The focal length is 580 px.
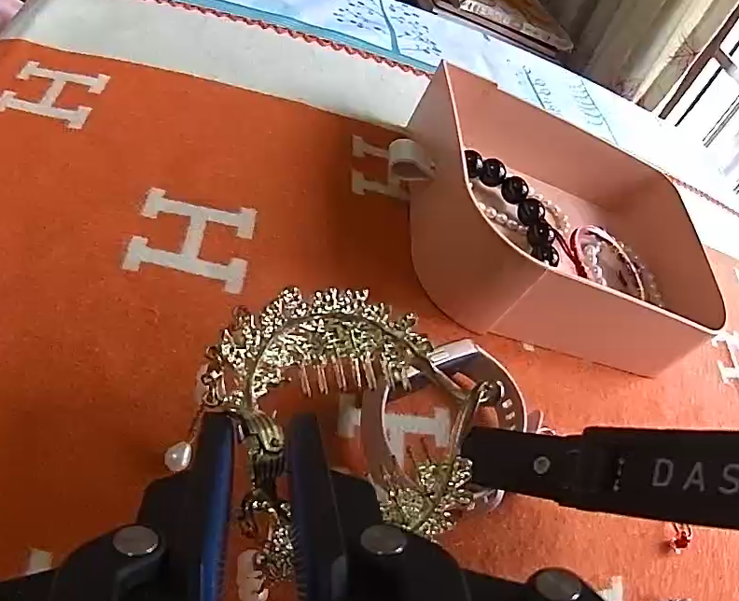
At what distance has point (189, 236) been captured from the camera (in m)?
0.22

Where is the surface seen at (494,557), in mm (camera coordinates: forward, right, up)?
(192, 49, -93)

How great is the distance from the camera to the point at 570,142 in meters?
0.32

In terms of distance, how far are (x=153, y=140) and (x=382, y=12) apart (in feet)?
0.86

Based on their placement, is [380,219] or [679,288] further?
[679,288]

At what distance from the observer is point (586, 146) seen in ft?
1.05

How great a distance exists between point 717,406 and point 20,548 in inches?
13.98

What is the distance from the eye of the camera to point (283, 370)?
0.14 metres

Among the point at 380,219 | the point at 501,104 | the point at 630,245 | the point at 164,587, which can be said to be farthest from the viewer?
the point at 630,245

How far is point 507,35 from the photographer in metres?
0.87

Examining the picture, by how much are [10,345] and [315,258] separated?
0.12m

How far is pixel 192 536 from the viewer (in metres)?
0.08

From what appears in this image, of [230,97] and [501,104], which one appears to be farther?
[501,104]

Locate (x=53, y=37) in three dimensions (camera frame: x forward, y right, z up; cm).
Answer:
(25.1, -16.5, 14.2)

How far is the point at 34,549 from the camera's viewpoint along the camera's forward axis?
13.2 centimetres

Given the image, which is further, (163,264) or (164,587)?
(163,264)

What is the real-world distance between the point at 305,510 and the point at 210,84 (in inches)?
9.77

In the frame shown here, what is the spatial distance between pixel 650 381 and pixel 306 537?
26.0 cm

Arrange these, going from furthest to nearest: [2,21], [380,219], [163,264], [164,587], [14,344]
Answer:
[2,21], [380,219], [163,264], [14,344], [164,587]

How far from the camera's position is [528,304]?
9.26 inches

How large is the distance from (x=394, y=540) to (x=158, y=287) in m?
0.15

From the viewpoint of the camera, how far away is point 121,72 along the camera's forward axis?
0.837ft

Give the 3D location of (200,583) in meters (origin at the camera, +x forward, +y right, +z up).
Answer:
(0.070, -0.022, -0.039)
